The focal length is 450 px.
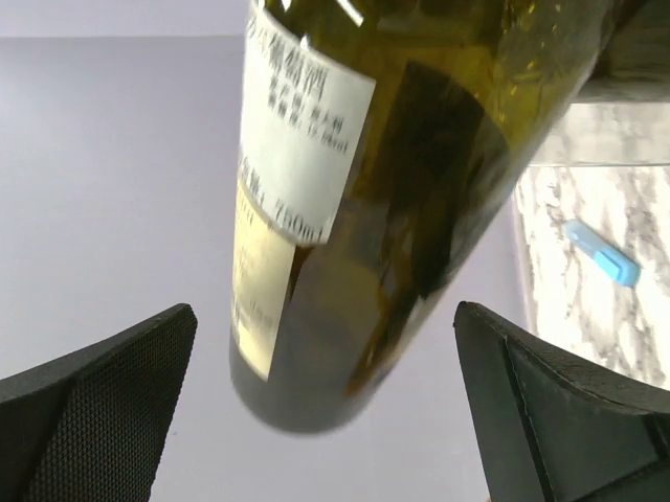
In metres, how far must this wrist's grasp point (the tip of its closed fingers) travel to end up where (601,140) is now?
0.433

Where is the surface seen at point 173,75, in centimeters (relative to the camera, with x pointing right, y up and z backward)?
(-26.4, 28.6, -74.7)

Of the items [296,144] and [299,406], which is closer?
[296,144]

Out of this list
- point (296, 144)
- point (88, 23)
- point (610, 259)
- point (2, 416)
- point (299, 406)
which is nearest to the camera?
point (2, 416)

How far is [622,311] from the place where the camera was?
0.430 metres

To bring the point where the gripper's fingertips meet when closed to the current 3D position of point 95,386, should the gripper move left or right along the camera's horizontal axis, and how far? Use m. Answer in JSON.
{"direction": "left", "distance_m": 0.044}

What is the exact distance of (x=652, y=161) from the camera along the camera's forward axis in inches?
15.03

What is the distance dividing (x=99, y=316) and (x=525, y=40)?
676mm

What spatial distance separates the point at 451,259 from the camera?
0.120m

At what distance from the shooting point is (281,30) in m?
0.079

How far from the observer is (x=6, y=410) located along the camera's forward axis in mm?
68

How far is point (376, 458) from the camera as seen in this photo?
1.987ft

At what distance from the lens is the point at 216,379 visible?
0.625m

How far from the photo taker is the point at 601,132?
453mm

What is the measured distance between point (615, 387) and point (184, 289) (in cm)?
63.4

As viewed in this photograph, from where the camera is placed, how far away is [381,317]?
13.1 centimetres

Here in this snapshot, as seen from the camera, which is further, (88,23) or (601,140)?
(88,23)

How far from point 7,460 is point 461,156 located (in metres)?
0.091

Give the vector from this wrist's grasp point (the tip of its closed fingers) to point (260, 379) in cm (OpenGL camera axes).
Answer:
(-2.4, -2.6, -1.6)

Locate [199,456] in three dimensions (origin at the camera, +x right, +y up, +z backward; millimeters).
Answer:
(-179, -273, -599)

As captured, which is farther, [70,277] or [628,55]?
[70,277]

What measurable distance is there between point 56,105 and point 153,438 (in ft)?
2.536

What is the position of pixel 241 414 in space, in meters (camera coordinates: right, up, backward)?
(-0.127, -0.222, -0.614)

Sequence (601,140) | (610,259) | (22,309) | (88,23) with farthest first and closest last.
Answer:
(88,23)
(22,309)
(601,140)
(610,259)

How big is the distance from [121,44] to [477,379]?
0.836 meters

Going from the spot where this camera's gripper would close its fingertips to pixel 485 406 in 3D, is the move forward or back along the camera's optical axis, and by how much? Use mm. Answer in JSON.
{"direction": "back", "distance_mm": 28}

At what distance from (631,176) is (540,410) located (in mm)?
416
